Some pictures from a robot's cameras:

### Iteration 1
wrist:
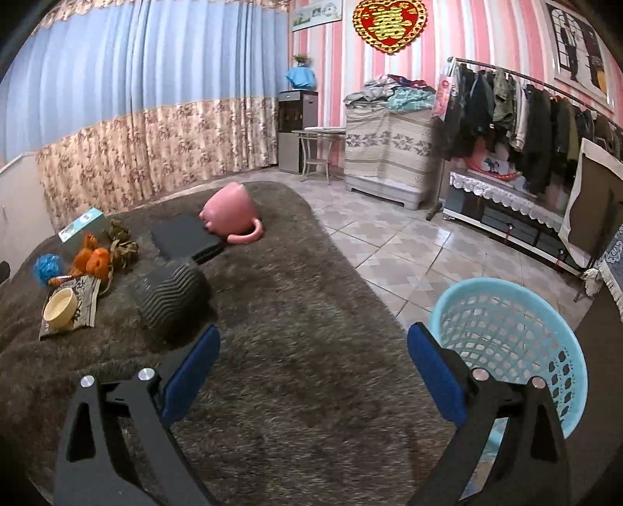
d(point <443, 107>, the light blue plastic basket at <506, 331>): 65.1 in
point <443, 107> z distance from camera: 50.1 in
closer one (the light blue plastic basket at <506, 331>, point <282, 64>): the light blue plastic basket at <506, 331>
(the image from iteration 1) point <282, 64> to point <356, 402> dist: 131.9 in
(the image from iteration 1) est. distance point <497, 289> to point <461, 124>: 60.0 in

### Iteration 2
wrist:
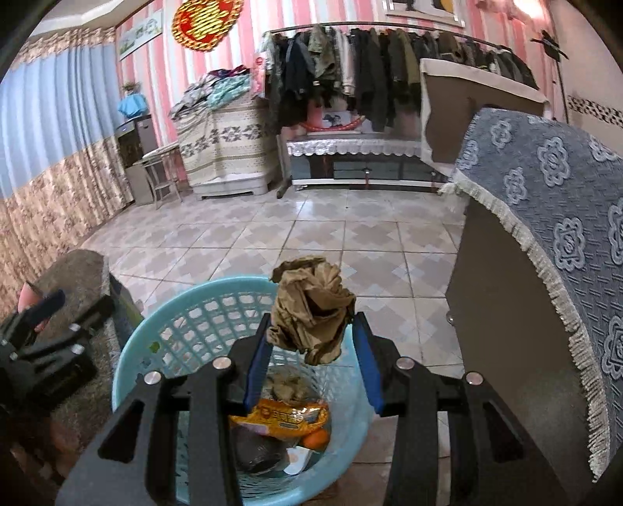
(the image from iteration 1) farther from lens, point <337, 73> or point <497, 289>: point <337, 73>
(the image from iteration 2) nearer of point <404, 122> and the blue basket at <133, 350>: the blue basket at <133, 350>
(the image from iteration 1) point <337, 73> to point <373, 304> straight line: 110.2 in
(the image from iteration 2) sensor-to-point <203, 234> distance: 57.3 in
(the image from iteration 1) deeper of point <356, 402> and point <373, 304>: point <373, 304>
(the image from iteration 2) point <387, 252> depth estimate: 44.2 in
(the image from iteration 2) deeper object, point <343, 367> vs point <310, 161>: point <310, 161>
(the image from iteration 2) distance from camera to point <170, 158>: 82.0 in
